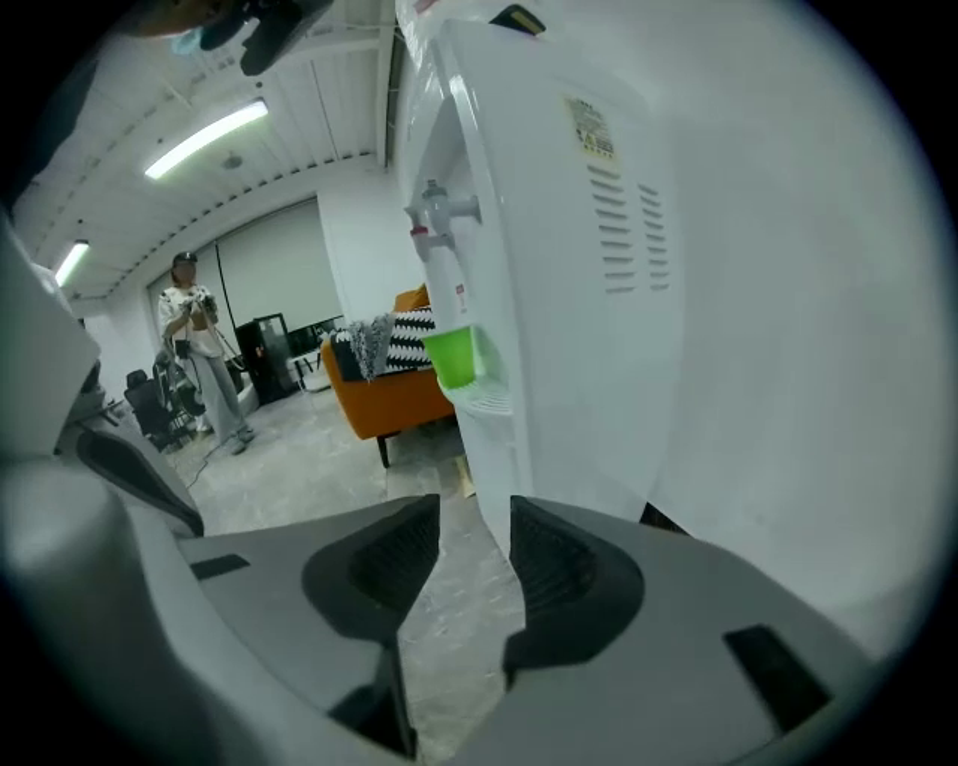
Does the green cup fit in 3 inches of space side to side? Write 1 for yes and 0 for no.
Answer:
1
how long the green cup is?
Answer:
Approx. 2.8 inches.
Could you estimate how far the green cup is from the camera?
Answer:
Approx. 10.5 inches.
